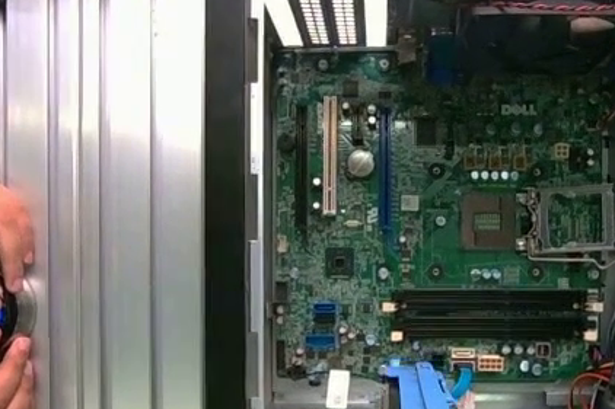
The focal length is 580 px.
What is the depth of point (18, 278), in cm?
42.4
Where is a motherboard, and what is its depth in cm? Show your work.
Position in the image: (443, 213)
Edges: (447, 85), (447, 370)
Size in the image = 370 - 85 = 285 px
Actual size ~ 21.2 cm
Depth = focal length * actual size / size in the image = 580 * 21.2 / 285 = 43.1 cm
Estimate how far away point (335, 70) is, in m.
0.426
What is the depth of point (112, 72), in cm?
44.1
